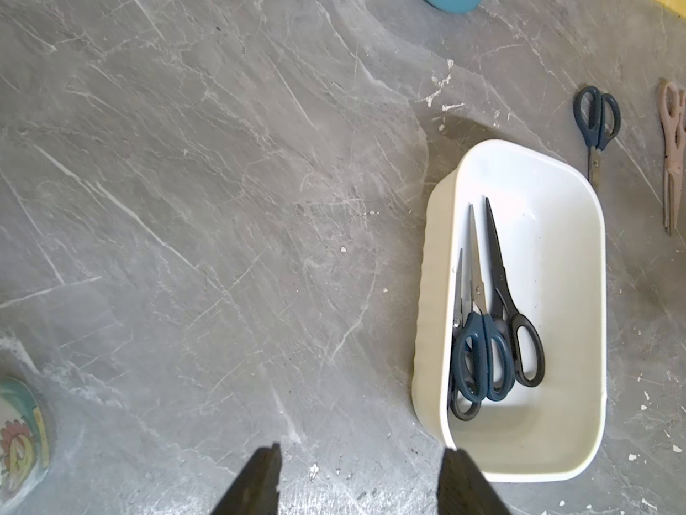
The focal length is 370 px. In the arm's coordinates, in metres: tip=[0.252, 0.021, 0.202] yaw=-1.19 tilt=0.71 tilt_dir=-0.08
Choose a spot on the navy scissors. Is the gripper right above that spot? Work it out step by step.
Navy scissors: at (479, 333)
Spot straight below the gripper: (261, 373)
Gap right in the image: about 0.185 m
Gap up in the image: about 0.026 m
Image right, in the arm's axes = (cos(yaw), sin(yaw)) = (cos(-1.19), sin(-1.19)) = (0.372, -0.928)
Image up, in the arm's axes = (-sin(yaw), cos(yaw)) = (0.928, 0.372)
Move = gap right * image right + gap up * image up = 0.185 * (0.372, -0.928) + 0.026 * (0.928, 0.372) = (0.093, -0.162) m
Goal = tip + move = (0.252, 0.021) + (0.093, -0.162) = (0.345, -0.141) m
Distance to move = sqrt(0.093^2 + (-0.162)^2) = 0.187 m
Lined up (within 0.02 m)? 0.187 >= 0.02, so no
